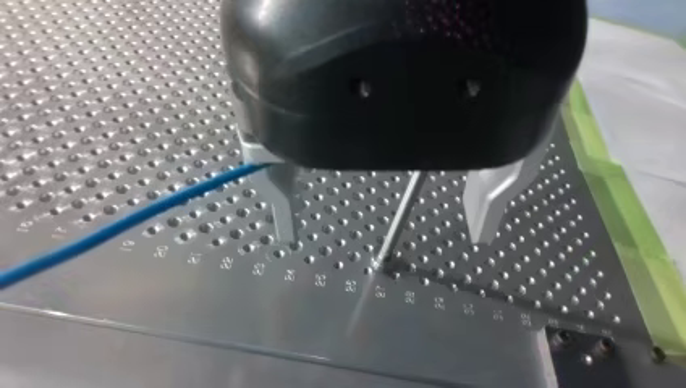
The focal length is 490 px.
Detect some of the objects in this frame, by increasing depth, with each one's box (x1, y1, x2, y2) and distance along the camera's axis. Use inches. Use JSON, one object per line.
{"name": "metal rod", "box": [375, 171, 427, 264], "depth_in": 11.0}
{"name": "green tape", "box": [563, 82, 686, 357], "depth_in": 14.9}
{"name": "perforated metal plate", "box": [0, 0, 646, 386], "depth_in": 15.2}

